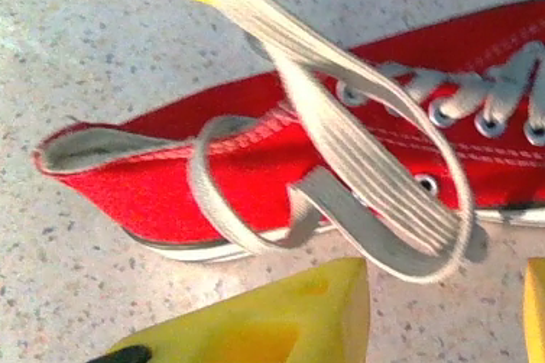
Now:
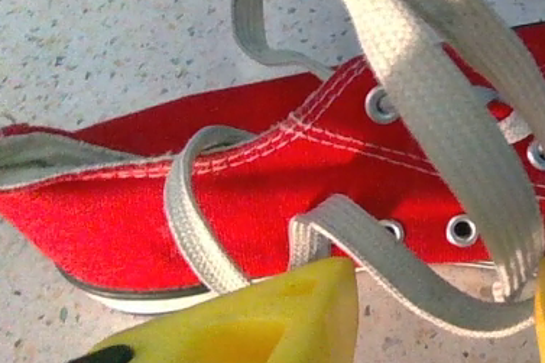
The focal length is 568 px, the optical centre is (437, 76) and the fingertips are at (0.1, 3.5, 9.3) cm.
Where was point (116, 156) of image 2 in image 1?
[154, 142]
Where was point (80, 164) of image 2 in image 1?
[128, 150]
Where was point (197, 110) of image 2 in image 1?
[213, 100]
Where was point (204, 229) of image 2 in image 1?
[221, 198]
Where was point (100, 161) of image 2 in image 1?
[143, 146]
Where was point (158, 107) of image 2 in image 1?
[184, 99]
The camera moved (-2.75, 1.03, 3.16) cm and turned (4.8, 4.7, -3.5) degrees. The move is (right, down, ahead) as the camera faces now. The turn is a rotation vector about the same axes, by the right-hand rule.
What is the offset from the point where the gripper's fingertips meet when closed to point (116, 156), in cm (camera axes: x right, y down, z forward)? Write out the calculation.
Same point in image 1: (154, 142)
Lens distortion: small
Corrected for the turn = (154, 142) rotated by (-4.8, -4.7, 3.5) degrees = (84, 175)
Parallax in x = 84 - 116 = -32 px
Pixels from centre = 84 - 437 = -353 px
Depth = (focal length × move right - pixels from centre × move ahead) / parallax = (568 × (-2.75) - (-353) × 3.16) / (-32) = (-1562 - (-1115.48)) / (-32) = -446.52 / (-32) = 14.0 cm
Right of the camera = (x - centre x) × depth / focal length = (116 - 437) × 14.0 / 568 = -7.9 cm
Down from the camera = (y - centre y) × depth / focal length = (156 - 76) × 14.0 / 568 = 2.0 cm
Offset = (right, down, depth) - fingertips = (-7.9, 2.0, 14.0) - (0.1, 3.5, 9.3) = (-8.0, -1.5, 4.7) cm
If I closed now, would that point be between the fingertips? no
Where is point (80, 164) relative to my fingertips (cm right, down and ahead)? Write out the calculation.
Same point in image 1: (128, 150)
Lens distortion: small
Corrected for the turn = (128, 150) rotated by (-4.8, -4.7, 3.5) degrees = (54, 182)
Parallax in x = 54 - 80 = -26 px
Pixels from centre = 54 - 437 = -383 px
Depth = (focal length × move right - pixels from centre × move ahead) / parallax = (568 × (-2.75) - (-383) × 3.16) / (-26) = (-1562 - (-1210.28)) / (-26) = -351.72 / (-26) = 13.5 cm
Right of the camera = (x - centre x) × depth / focal length = (80 - 437) × 13.5 / 568 = -8.5 cm
Down from the camera = (y - centre y) × depth / focal length = (164 - 76) × 13.5 / 568 = 2.1 cm
Offset = (right, down, depth) - fingertips = (-8.5, 2.1, 13.5) - (0.1, 3.5, 9.3) = (-8.6, -1.4, 4.2) cm
If I closed now, would that point be between the fingertips? no
